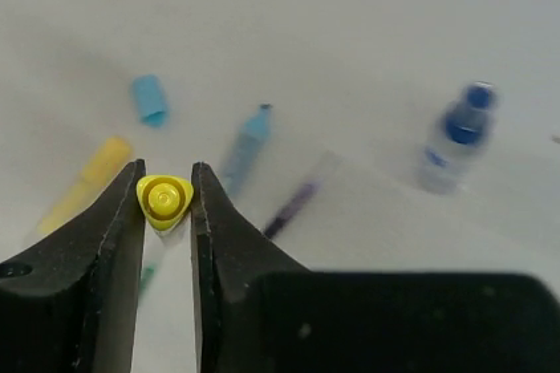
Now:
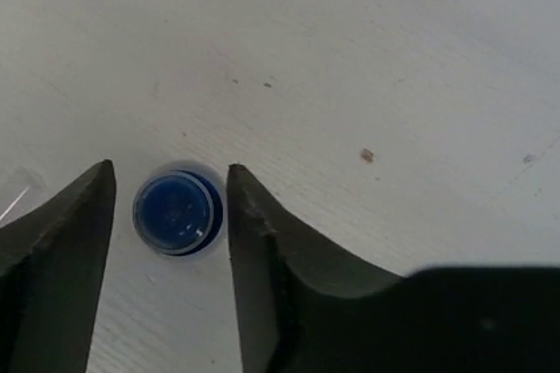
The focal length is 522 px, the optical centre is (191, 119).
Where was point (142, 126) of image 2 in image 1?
[402, 125]
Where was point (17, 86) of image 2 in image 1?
[322, 105]
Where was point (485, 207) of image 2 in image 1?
out of view
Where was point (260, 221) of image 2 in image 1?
on the gripper
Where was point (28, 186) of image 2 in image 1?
[333, 160]
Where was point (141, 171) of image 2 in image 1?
[404, 151]
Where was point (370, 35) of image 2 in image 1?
[550, 68]
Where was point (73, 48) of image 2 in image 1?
[354, 83]
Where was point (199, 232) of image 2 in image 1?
moved
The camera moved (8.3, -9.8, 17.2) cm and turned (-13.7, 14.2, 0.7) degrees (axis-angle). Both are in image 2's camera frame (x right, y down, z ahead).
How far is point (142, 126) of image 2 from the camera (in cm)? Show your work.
Same point in image 1: (402, 125)
Lens distortion: small
Corrected for the turn = (402, 125) rotated by (13.7, -14.2, -0.7) degrees = (265, 0)
Parallax in y = 0 - 126 = -126 px
Pixels from centre = 0 - 119 = -119 px
Depth = (focal length × move down - pixels from centre × move ahead) / parallax = (522 × (-9.8) - (-119) × 17.2) / (-126) = (-5115.6 - (-2046.8)) / (-126) = -3068.8 / (-126) = 24.4 cm
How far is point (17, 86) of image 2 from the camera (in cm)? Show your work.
Same point in image 1: (322, 105)
Lens distortion: small
Corrected for the turn = (322, 105) rotated by (13.7, -14.2, -0.7) degrees = (191, -22)
Parallax in x = 191 - 17 = 174 px
Pixels from centre = 191 - 191 = 0 px
Depth = (focal length × move right - pixels from centre × move ahead) / parallax = (522 × 8.3 - 0 × 17.2) / 174 = (4332.6 - 0) / 174 = 4332.6 / 174 = 24.9 cm
